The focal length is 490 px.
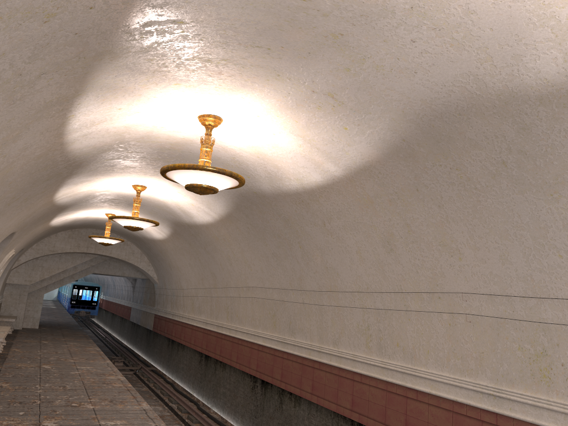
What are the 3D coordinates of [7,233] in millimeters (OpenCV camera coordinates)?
(-5406, 396, 9617)

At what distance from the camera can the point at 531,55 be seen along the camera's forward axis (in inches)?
136

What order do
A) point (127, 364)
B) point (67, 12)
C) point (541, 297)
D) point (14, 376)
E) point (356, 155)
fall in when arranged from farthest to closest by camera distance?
point (127, 364)
point (14, 376)
point (356, 155)
point (541, 297)
point (67, 12)

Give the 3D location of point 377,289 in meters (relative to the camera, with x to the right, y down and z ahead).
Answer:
(1.31, 1.07, 6.88)

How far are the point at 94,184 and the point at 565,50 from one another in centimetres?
861

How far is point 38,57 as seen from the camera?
3.20 meters

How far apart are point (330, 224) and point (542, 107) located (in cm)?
387

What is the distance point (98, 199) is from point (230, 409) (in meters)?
5.93

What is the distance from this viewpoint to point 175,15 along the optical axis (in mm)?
3464

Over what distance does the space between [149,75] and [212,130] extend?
1.53 metres

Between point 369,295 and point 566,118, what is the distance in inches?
156

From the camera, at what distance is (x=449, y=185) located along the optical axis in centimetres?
502

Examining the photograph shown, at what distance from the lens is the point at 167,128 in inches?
253

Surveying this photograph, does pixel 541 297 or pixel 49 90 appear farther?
pixel 541 297

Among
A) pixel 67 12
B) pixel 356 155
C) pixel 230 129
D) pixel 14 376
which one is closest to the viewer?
pixel 67 12

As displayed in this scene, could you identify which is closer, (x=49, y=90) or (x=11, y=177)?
(x=49, y=90)

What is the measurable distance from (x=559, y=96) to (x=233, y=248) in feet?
27.1

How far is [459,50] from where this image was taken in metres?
3.69

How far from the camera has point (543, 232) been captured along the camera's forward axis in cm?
442

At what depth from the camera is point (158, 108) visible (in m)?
5.57

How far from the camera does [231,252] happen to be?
11.4m

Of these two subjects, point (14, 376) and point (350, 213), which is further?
point (14, 376)

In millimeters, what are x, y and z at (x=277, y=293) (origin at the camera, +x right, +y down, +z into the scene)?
(-127, 1610, 9813)
